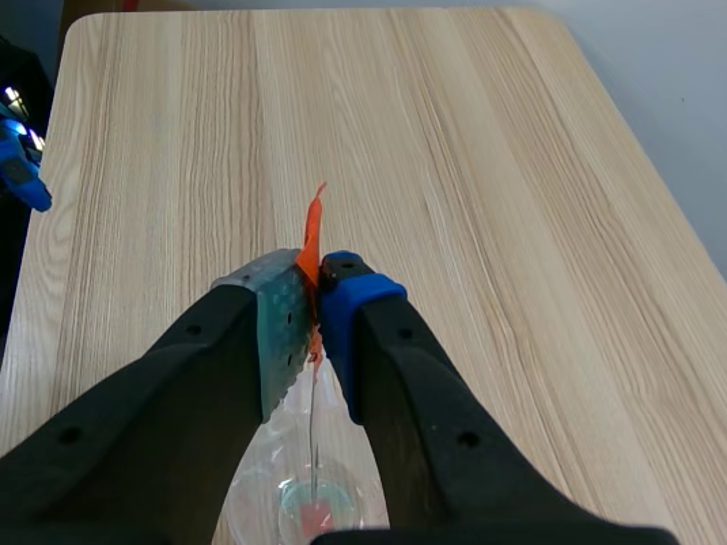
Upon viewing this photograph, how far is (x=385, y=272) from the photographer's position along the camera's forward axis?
45.0 centimetres

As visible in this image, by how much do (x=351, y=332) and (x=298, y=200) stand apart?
38.6 cm

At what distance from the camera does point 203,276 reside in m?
0.431

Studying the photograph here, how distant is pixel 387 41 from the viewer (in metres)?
0.613

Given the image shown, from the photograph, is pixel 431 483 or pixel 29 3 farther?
pixel 29 3

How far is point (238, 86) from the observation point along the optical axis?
1.801ft

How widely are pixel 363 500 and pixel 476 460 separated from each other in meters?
0.319

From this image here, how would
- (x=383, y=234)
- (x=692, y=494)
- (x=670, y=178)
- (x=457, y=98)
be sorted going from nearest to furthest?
(x=692, y=494) → (x=383, y=234) → (x=457, y=98) → (x=670, y=178)

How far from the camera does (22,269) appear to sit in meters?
0.418

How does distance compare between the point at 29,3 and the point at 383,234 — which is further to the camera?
the point at 29,3

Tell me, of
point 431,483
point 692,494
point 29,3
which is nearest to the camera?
point 431,483

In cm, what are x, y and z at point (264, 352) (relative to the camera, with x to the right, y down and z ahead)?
(-2.0, 1.6, 10.9)

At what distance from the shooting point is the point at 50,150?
18.96 inches

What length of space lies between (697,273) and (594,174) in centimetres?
13.4

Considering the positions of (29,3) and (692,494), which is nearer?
(692,494)

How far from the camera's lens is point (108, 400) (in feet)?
0.229

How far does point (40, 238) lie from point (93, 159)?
0.297ft

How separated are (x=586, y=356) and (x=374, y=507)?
206 millimetres

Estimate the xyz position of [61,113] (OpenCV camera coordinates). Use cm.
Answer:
(-29.1, -15.4, 50.6)

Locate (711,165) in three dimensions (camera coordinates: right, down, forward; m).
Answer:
(0.484, -0.150, 0.725)

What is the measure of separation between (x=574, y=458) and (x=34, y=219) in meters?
0.466

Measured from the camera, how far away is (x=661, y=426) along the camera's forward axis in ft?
1.315

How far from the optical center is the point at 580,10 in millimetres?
655
